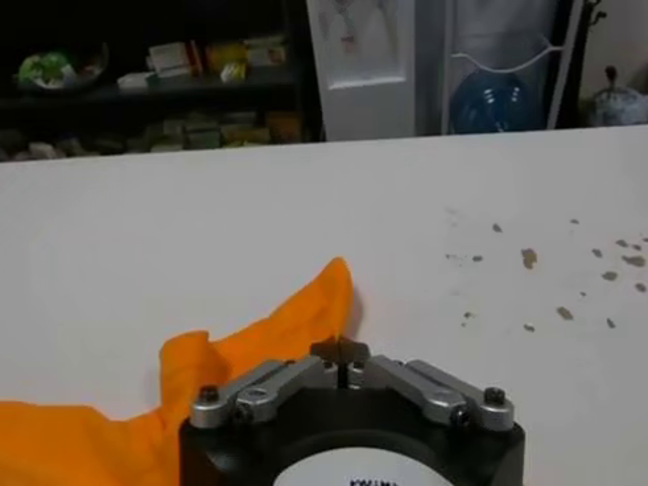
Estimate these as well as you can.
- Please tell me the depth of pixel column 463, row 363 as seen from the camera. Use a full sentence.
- Pixel column 463, row 363 lies at roughly 0.214 metres from the camera.
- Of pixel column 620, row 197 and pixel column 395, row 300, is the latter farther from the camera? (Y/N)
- N
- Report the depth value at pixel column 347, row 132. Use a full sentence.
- The picture puts pixel column 347, row 132 at a depth of 1.448 metres.
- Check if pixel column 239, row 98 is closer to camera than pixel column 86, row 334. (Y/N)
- N
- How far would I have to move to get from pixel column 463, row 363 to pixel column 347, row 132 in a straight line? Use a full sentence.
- Going straight from pixel column 463, row 363 to pixel column 347, row 132 covers 1.306 metres.
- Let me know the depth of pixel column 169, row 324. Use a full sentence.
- Pixel column 169, row 324 sits 0.260 metres from the camera.
